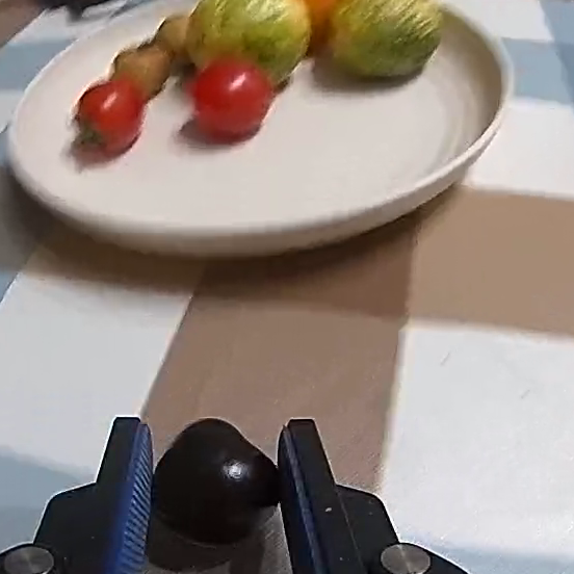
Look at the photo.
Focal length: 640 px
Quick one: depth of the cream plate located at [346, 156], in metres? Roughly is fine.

0.23 m from the camera.

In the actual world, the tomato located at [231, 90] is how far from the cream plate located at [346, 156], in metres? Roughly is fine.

Straight line: 0.05 m.

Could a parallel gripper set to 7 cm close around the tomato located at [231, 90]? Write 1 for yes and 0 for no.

1

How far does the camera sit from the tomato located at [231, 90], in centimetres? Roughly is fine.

The tomato located at [231, 90] sits about 23 cm away.

